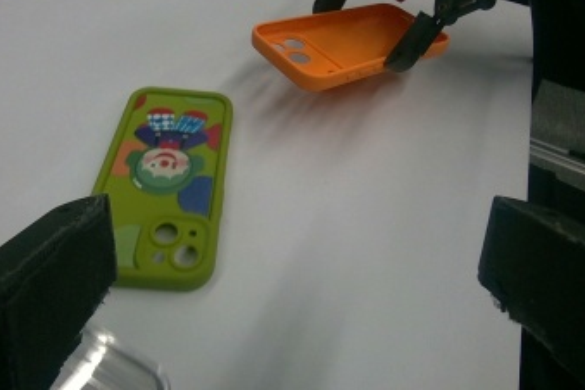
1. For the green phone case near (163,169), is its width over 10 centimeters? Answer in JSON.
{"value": false}
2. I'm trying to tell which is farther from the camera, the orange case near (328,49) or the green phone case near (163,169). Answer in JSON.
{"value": "orange case"}
